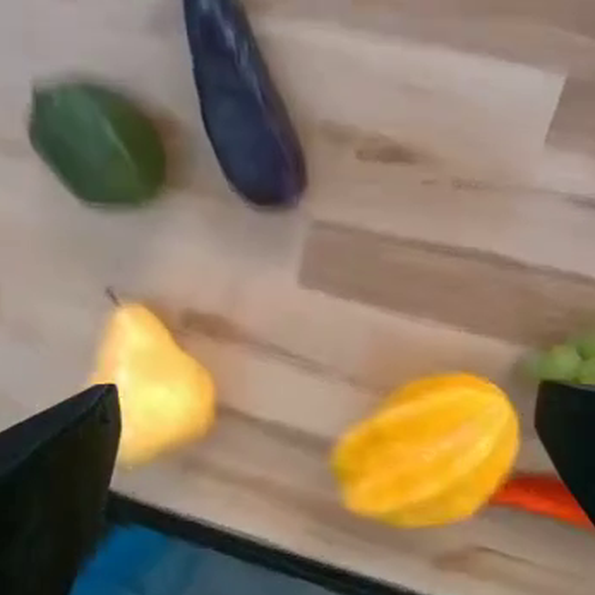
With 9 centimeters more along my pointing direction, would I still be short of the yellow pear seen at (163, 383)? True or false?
True
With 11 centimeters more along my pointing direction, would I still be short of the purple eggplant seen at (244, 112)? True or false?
True
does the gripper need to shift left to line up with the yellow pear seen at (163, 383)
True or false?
True
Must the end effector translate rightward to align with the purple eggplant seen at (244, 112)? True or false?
False
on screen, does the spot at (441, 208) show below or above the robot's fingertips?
Above
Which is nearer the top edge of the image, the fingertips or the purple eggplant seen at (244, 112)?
The purple eggplant seen at (244, 112)
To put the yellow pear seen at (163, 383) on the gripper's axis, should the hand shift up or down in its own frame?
Down
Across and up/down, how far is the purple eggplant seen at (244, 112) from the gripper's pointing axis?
Left by 2.8 centimeters, up by 5.2 centimeters
